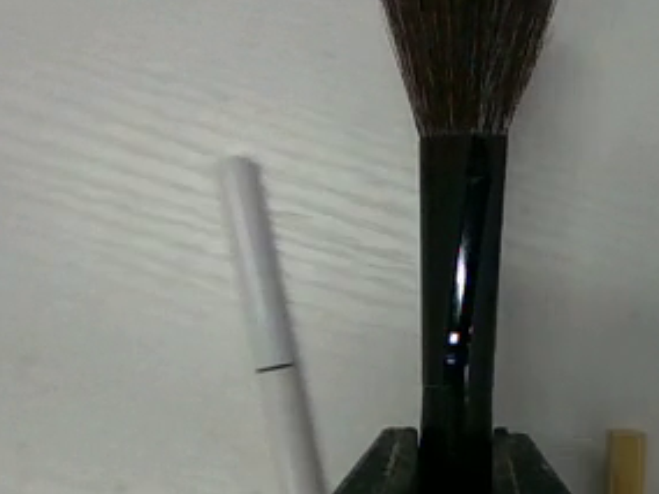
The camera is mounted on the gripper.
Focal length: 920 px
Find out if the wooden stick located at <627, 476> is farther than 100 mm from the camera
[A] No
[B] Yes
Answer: B
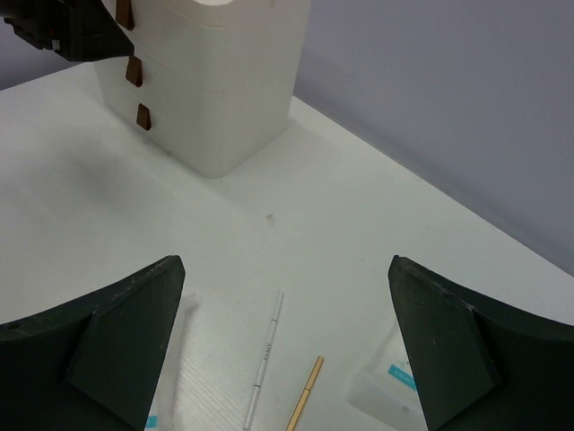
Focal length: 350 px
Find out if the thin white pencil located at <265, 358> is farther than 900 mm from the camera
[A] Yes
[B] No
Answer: B
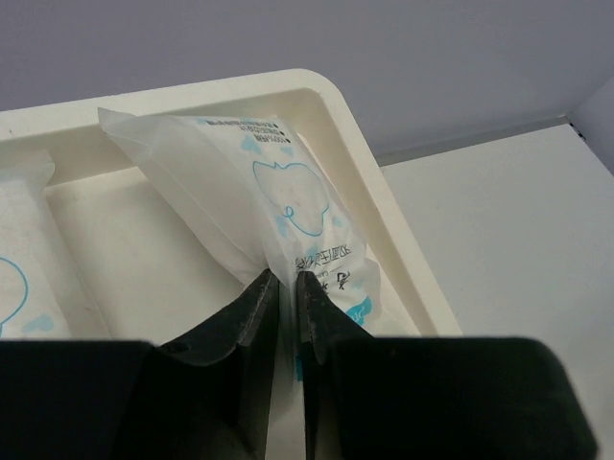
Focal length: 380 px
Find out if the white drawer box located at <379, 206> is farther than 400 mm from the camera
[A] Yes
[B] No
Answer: B
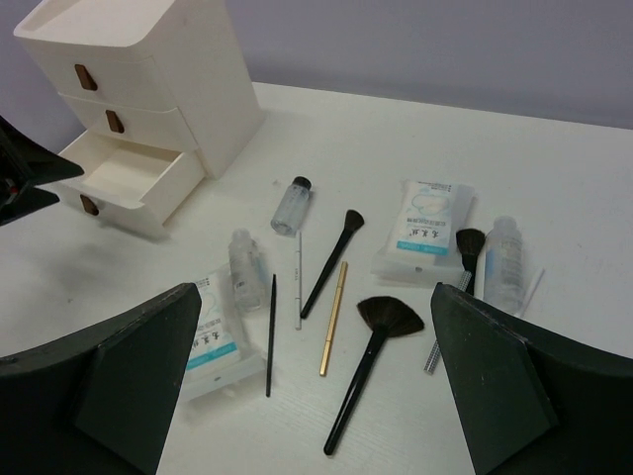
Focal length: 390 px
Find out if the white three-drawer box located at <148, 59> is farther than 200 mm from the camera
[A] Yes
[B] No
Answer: A
